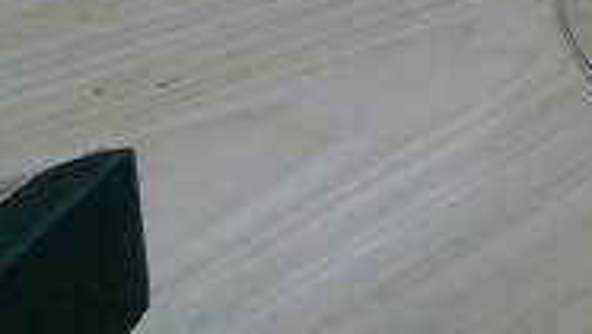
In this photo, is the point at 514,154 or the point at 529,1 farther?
the point at 529,1

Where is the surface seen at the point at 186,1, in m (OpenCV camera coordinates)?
(-0.036, -0.056, 0.236)

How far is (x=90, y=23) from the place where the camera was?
228mm

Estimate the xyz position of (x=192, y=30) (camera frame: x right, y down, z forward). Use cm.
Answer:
(-3.2, -4.4, 22.7)

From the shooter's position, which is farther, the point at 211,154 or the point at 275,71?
the point at 275,71

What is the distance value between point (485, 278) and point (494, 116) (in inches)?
2.27

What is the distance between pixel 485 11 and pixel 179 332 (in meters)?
0.152

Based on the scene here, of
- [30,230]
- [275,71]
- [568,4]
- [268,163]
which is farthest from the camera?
[568,4]

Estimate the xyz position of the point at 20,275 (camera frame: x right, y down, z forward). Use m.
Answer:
(-0.026, 0.010, 0.071)

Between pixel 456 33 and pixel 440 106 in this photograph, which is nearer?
pixel 440 106

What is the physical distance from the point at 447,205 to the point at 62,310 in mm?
125

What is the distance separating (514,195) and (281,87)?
0.250 feet

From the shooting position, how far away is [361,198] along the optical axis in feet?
0.611

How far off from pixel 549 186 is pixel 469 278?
41 millimetres

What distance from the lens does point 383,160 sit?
194mm

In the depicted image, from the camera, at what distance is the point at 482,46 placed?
0.227 m

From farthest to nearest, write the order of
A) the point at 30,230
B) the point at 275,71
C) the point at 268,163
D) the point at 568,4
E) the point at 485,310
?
1. the point at 568,4
2. the point at 275,71
3. the point at 268,163
4. the point at 485,310
5. the point at 30,230

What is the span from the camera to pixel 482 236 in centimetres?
17.9

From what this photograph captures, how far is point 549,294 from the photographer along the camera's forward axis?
16.8 centimetres

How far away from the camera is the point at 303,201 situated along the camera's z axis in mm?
185

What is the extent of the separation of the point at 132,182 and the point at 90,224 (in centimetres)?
1.1

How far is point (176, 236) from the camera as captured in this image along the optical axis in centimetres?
17.8

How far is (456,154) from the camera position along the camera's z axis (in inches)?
7.72
